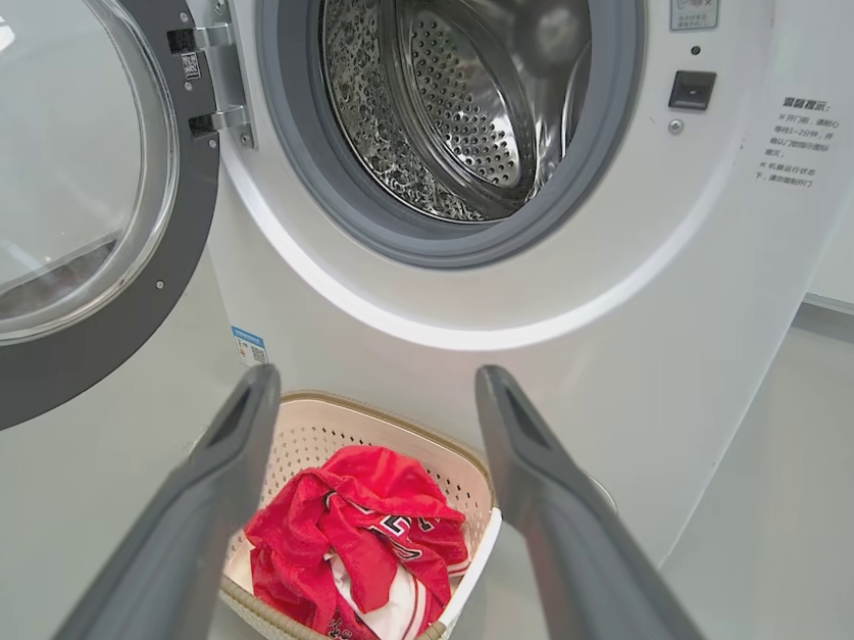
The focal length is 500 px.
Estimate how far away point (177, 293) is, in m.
0.49
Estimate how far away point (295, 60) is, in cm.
45.6
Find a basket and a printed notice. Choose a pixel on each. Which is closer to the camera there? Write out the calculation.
Basket: at (323, 423), depth ≈ 55.8 cm
Printed notice: at (804, 129), depth ≈ 24.8 cm
Comparison: 24.8 < 55.8
Closer: printed notice
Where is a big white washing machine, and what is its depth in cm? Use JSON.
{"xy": [523, 157], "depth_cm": 69.2}
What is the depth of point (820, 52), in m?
0.23
